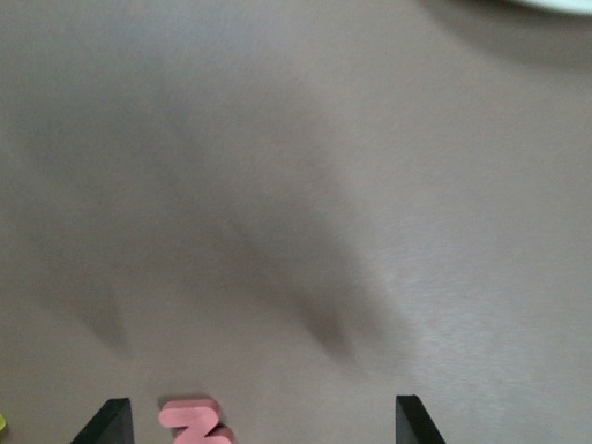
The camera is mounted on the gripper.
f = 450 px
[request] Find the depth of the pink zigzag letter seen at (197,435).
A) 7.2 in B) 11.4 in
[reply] A)
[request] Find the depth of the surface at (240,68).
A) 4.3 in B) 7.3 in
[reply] B)
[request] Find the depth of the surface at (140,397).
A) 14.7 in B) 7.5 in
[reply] B)
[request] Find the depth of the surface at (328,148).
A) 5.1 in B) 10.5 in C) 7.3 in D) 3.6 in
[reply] C)
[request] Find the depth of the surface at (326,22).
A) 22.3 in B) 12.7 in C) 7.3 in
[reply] C)
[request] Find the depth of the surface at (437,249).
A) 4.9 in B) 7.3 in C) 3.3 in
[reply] B)
